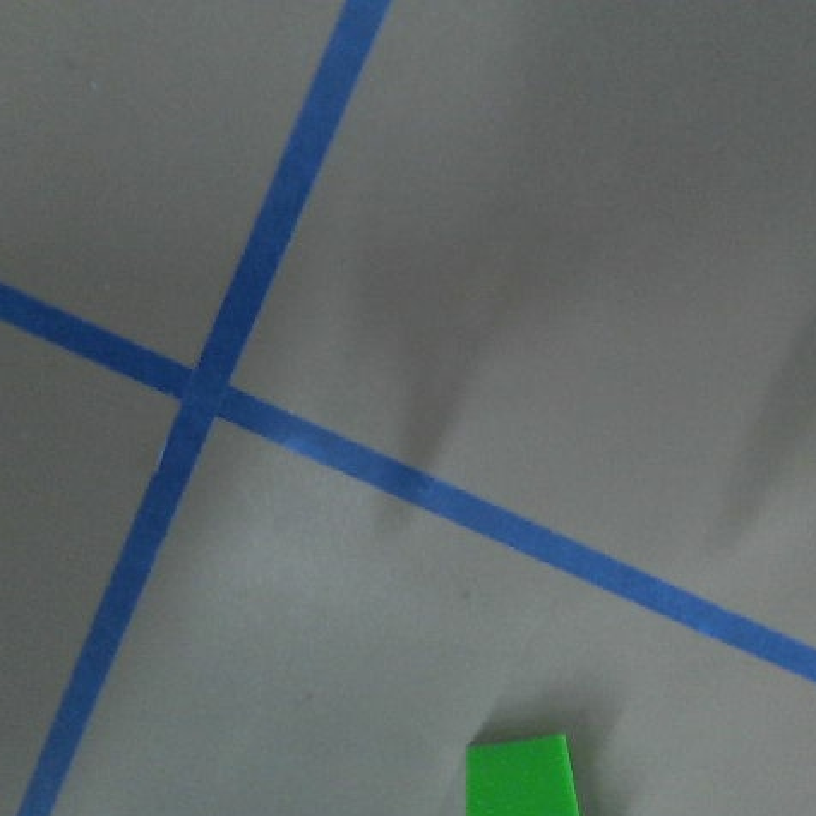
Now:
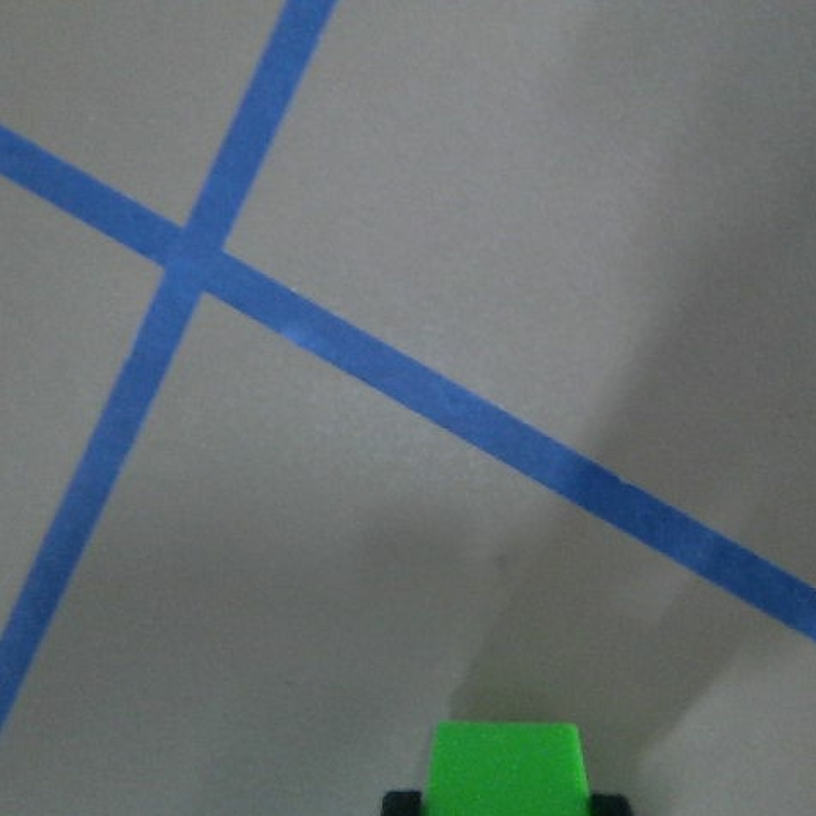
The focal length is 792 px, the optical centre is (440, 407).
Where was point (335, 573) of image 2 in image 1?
[341, 618]
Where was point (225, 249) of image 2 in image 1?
[231, 384]
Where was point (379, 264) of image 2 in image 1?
[358, 389]
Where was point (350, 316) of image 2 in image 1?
[338, 429]
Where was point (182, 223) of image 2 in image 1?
[192, 365]
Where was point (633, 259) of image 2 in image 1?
[553, 376]
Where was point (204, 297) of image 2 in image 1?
[217, 421]
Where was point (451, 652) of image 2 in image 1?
[435, 665]
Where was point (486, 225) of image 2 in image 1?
[439, 356]
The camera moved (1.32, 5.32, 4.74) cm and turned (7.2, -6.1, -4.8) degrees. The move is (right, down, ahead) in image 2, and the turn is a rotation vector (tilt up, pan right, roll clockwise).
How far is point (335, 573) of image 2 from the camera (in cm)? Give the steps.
Same point in image 1: (341, 618)
Lens distortion: small
With the camera's turn undone = (341, 618) rotated by (-7.2, 6.1, 4.8) degrees = (401, 720)
Shift in y = 720 − 573 = 147 px
Pixels from centre = 720 − 407 = 313 px
Depth = (focal length × move down − pixels from centre × move ahead) ÷ shift = (792 × 5.32 − 313 × 4.74) ÷ 147 = (4213.44 − 1483.62) ÷ 147 = 2729.82 ÷ 147 = 18.6 cm
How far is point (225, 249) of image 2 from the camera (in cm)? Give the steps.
Same point in image 1: (231, 384)
Lens distortion: small
With the camera's turn undone = (231, 384) rotated by (-7.2, 6.1, 4.8) degrees = (317, 470)
Shift in y = 470 − 249 = 221 px
Pixels from centre = 470 − 407 = 63 px
Depth = (focal length × move down − pixels from centre × move ahead) ÷ shift = (792 × 5.32 − 63 × 4.74) ÷ 221 = (4213.44 − 298.62) ÷ 221 = 3914.82 ÷ 221 = 17.7 cm
